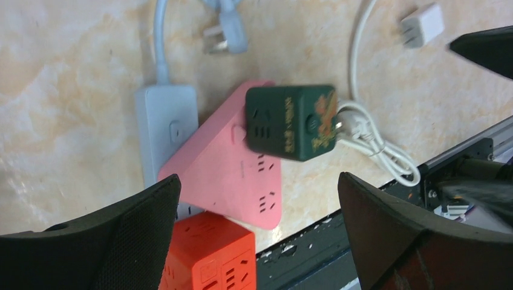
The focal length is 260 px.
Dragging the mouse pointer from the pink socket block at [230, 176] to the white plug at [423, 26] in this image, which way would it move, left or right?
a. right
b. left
a
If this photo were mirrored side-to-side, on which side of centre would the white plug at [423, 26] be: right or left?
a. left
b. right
a
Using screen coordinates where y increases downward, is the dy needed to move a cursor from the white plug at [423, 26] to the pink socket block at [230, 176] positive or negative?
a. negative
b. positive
b
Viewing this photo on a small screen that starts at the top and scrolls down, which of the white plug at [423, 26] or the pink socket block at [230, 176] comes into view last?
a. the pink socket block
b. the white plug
a
